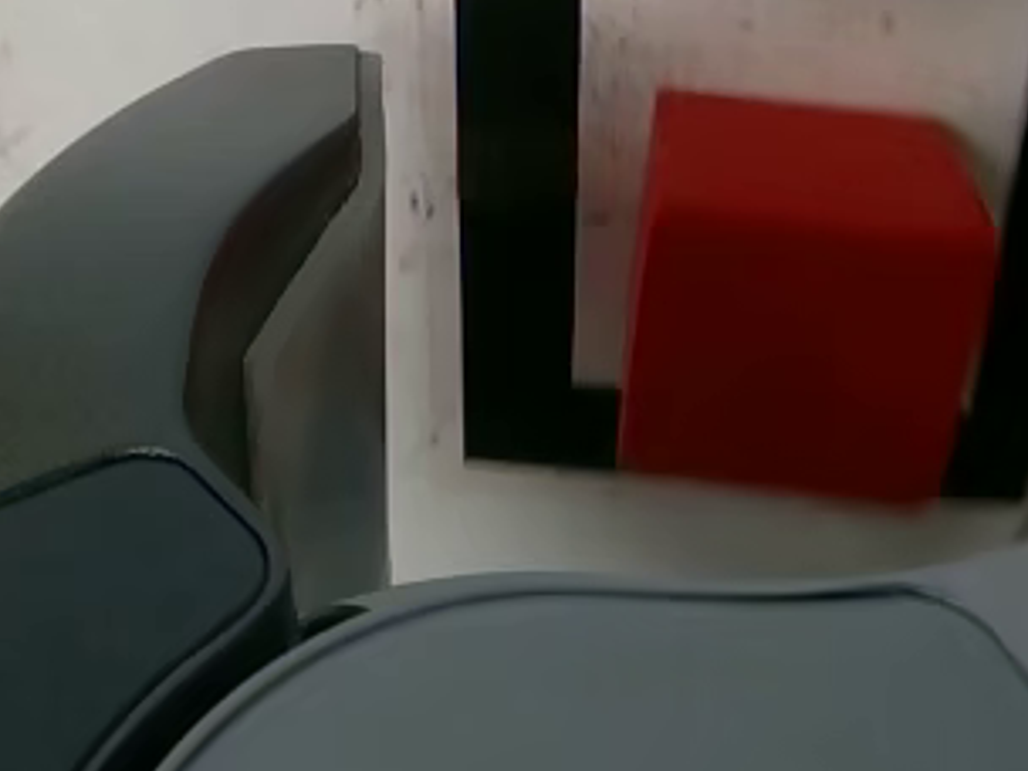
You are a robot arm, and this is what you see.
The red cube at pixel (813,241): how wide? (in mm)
My estimate is 42 millimeters.

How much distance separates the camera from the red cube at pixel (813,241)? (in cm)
I'd say 15.7 centimeters.

